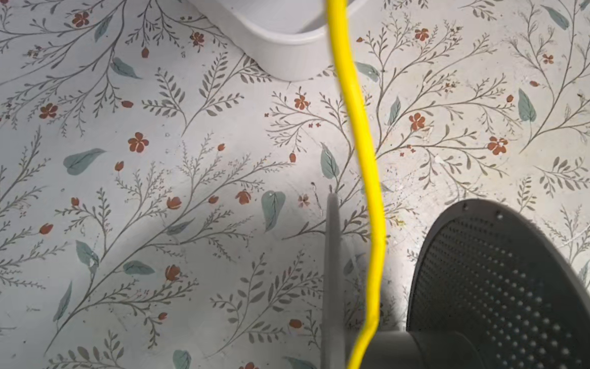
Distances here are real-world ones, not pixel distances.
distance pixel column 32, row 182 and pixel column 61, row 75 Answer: Around 3.7 in, point to point.
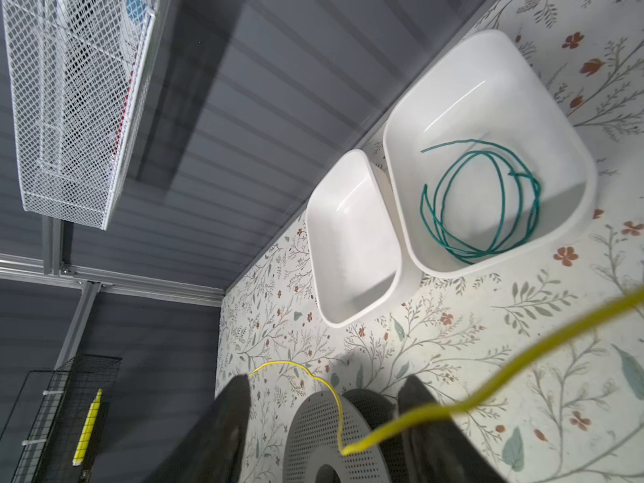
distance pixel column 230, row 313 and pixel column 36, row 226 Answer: Around 20.0 in, point to point.
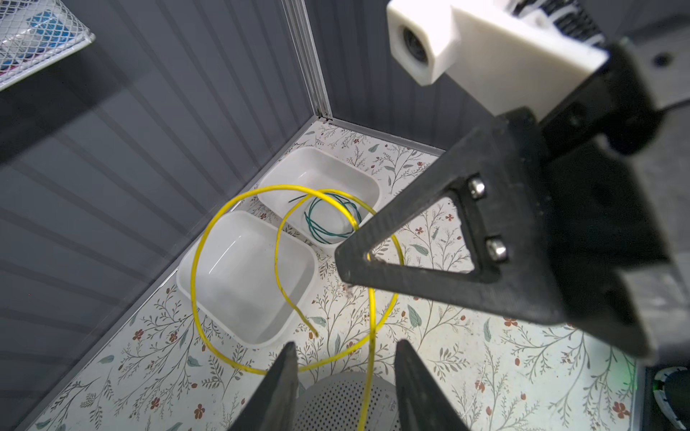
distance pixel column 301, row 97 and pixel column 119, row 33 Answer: Around 15.4 in, point to point.
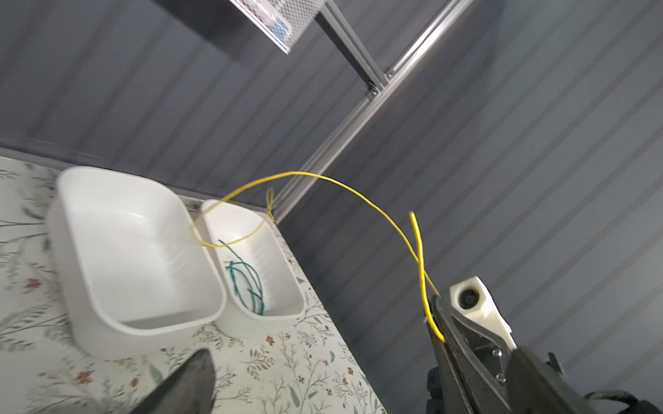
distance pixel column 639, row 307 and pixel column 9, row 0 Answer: Around 38.8 in, point to point.
